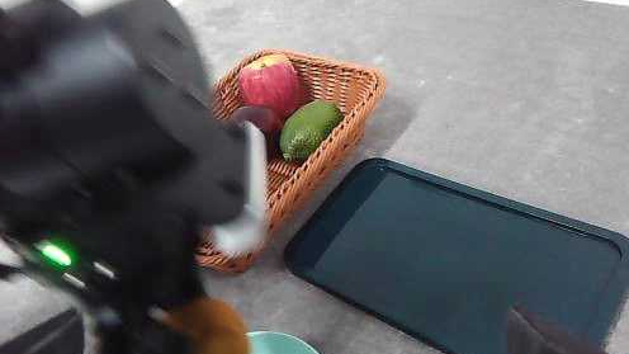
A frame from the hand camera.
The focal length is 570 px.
(1) Fingers closer to the small green light or the dark teal tray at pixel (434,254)? Answer in a sentence.
Solution: The small green light is the nearer one.
